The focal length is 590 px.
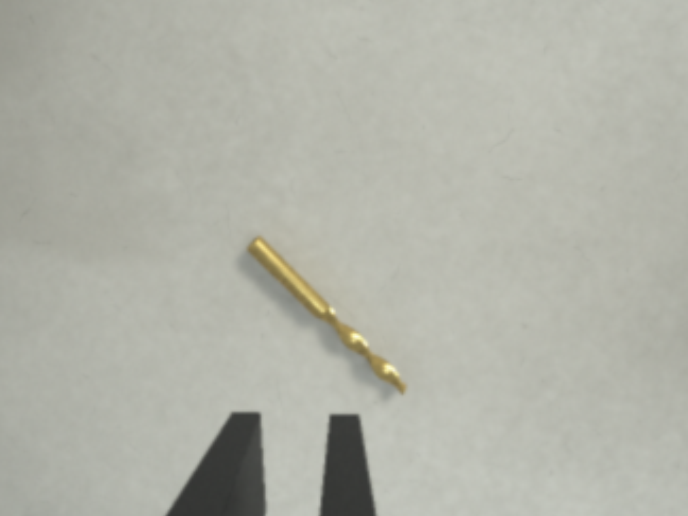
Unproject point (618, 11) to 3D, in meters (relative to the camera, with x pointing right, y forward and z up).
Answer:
(0.102, 0.191, 0.093)

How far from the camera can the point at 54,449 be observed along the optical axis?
0.799 ft

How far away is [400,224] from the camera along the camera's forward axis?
21.4 cm

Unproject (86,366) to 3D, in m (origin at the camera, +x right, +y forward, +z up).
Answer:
(-0.109, 0.231, -0.045)

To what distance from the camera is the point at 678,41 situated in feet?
0.635

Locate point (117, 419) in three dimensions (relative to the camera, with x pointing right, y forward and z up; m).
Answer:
(-0.099, 0.238, -0.070)

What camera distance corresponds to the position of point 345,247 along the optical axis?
0.217 m

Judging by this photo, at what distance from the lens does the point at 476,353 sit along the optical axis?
0.230 m

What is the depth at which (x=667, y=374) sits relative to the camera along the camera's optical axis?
235mm

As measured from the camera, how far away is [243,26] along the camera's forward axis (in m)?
0.193

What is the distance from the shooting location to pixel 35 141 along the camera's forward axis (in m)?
0.203

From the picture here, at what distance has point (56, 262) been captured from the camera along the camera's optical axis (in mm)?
217
